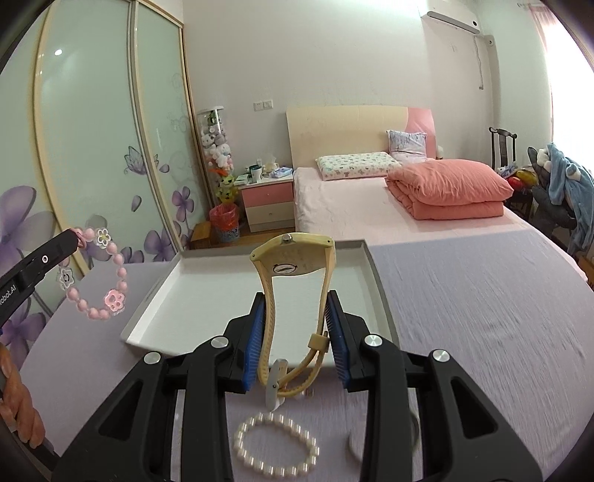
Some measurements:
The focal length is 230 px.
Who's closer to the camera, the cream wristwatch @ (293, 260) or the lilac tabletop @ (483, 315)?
the cream wristwatch
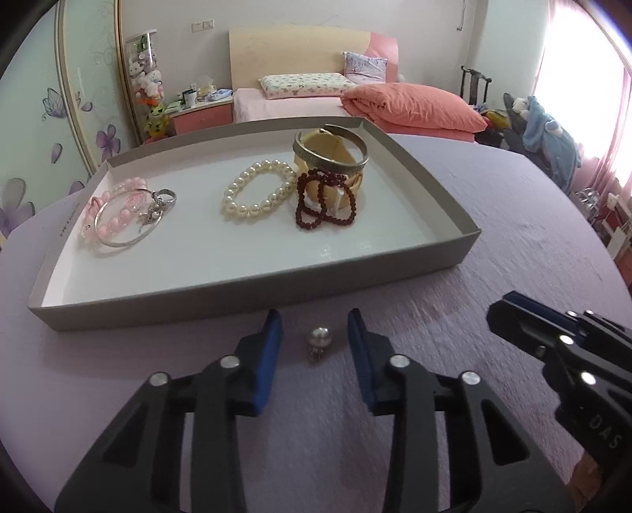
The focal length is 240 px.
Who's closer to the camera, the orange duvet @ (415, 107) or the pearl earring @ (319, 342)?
the pearl earring
